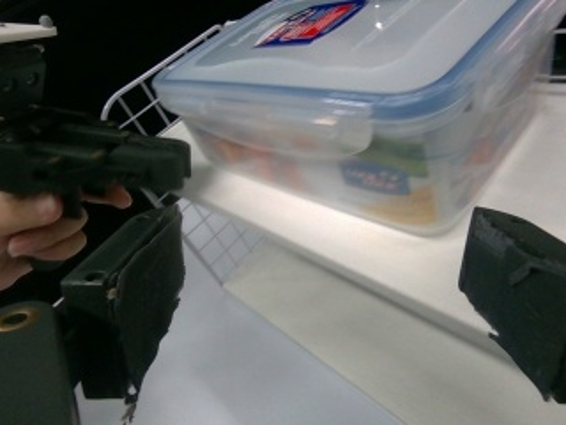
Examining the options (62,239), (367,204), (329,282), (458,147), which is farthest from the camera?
(329,282)

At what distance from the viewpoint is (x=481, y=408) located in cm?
26.8

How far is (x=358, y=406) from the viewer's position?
1.029ft

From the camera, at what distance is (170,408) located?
14.80 inches

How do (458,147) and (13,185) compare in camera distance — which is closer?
(458,147)

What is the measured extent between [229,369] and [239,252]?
158mm

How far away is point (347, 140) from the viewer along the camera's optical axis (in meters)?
0.14

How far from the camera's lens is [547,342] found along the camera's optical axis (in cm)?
7.1

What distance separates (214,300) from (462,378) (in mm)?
277

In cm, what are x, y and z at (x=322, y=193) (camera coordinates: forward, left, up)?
(19.3, -2.0, 0.9)

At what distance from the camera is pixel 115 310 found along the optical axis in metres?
0.07

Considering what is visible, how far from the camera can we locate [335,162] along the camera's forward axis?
0.554 feet

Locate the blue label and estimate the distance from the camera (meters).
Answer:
[374,177], 0.159 meters

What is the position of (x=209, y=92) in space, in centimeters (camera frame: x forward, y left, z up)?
(19.6, 3.8, 6.1)

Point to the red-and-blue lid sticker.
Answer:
(305, 23)

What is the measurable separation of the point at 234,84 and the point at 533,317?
15.6 cm

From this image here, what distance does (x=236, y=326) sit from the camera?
41.9cm

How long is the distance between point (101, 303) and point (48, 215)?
0.717ft

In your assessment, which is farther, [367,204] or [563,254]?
[367,204]
